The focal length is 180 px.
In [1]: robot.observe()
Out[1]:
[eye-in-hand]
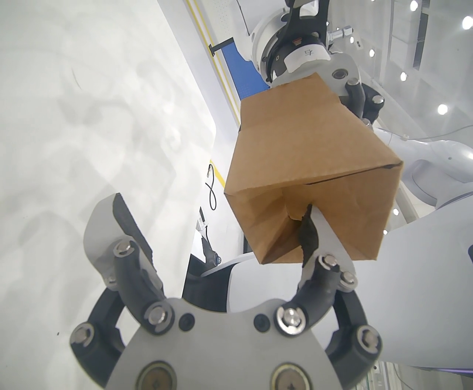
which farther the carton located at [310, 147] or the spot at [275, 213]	the spot at [275, 213]
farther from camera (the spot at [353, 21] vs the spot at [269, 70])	the spot at [353, 21]
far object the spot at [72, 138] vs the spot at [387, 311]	the spot at [387, 311]
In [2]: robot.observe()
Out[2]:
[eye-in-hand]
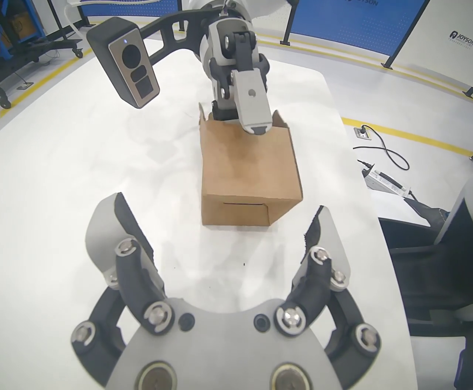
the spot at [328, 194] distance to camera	25.1 cm
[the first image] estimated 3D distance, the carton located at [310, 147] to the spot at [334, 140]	1.2 cm
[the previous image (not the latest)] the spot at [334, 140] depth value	8.7 cm
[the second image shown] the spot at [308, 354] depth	5.0 cm
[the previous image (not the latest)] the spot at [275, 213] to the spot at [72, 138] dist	22.2 cm
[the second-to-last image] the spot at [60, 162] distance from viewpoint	16.9 cm
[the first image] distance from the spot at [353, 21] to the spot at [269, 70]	649.6 cm
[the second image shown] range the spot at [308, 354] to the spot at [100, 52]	21.6 cm
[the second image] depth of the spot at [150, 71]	16.0 cm
